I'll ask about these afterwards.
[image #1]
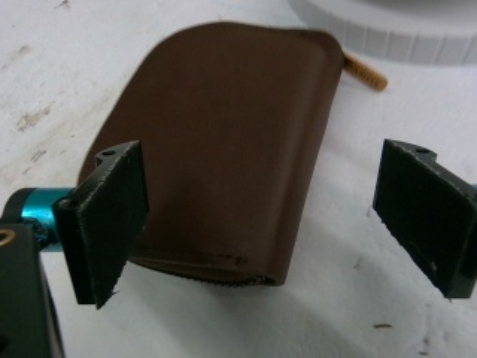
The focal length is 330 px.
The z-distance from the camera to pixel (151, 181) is 10.0 centimeters.
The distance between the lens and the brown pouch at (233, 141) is 11.0 centimeters.
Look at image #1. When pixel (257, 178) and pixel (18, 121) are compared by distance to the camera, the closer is pixel (257, 178).
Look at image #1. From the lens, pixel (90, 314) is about 12.3 centimeters away.
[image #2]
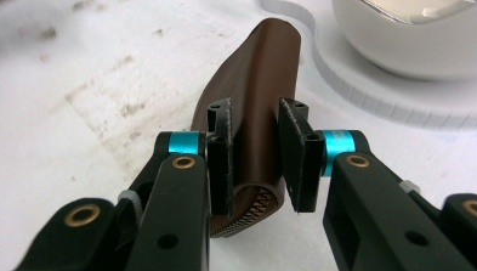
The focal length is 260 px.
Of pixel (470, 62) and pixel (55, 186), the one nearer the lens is pixel (470, 62).
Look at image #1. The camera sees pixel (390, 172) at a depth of 9.1 centimeters.
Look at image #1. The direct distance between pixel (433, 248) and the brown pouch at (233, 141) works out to 6.5 centimeters.
